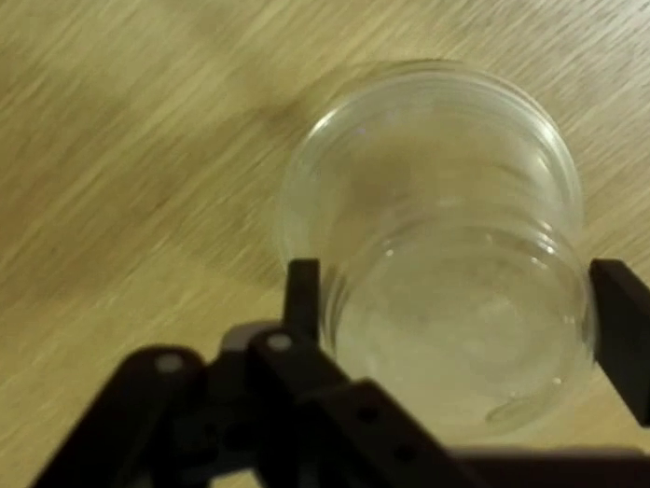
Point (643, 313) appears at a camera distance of 13.6 cm.
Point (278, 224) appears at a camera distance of 23.5 cm.
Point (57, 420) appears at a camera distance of 27.5 cm.
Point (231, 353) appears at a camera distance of 12.6 cm.
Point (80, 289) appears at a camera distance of 25.0 cm.
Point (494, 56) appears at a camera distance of 21.6 cm.
